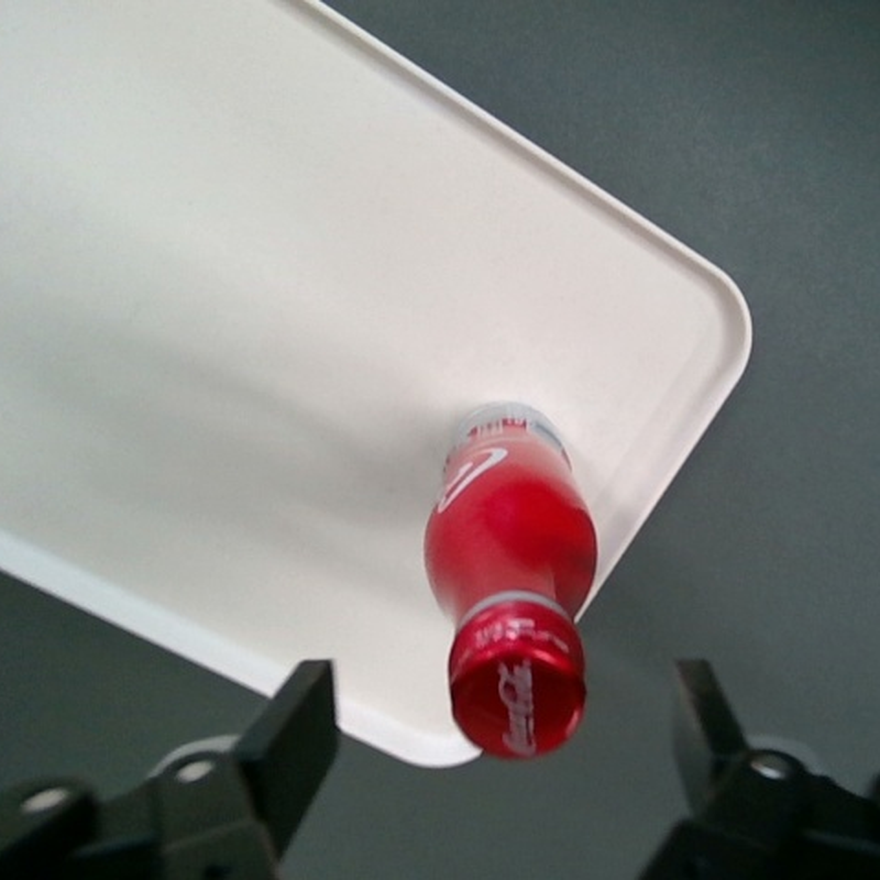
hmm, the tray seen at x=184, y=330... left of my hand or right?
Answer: Left
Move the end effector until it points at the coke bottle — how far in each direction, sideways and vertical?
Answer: Right 0.2 cm, up 1.6 cm
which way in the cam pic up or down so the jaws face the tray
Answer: Up
